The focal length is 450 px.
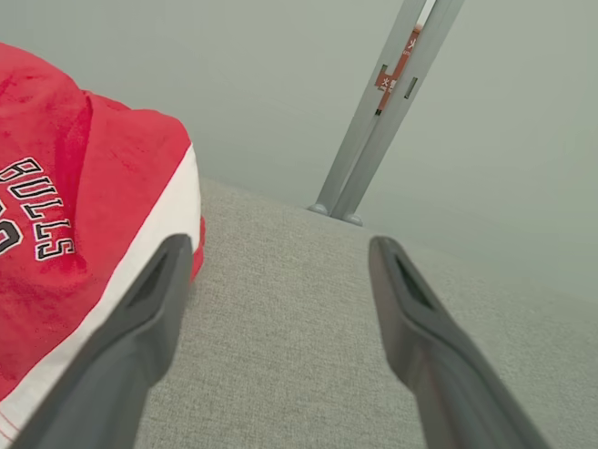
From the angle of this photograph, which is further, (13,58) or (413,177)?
(413,177)

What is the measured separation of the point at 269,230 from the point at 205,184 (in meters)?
0.089

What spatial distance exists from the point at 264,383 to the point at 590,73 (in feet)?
2.384

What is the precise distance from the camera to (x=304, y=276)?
361mm

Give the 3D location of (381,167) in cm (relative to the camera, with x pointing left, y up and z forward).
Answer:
(-14.2, 9.9, 77.3)

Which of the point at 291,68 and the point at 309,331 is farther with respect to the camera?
the point at 291,68

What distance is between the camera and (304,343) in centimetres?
29.7

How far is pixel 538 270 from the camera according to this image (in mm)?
893

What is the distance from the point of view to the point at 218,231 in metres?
0.372

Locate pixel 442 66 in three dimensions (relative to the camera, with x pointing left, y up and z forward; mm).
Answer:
(-220, 242, 693)

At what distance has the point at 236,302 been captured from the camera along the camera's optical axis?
305mm

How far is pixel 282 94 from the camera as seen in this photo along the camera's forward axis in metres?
0.701

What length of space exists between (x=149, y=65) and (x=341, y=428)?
23.87 inches

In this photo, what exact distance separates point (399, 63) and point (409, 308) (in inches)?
26.58

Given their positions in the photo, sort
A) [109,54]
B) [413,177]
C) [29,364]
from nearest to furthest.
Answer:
[29,364] → [109,54] → [413,177]

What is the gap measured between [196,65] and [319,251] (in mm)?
418

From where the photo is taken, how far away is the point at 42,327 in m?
0.195

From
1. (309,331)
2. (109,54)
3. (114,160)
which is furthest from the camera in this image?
(109,54)

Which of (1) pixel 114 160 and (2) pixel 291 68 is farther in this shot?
(2) pixel 291 68

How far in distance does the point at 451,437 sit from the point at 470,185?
30.97 inches

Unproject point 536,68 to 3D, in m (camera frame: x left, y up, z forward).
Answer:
(-0.364, 0.239, 0.699)

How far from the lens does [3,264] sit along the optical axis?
0.194 meters

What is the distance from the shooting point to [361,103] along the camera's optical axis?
2.349ft
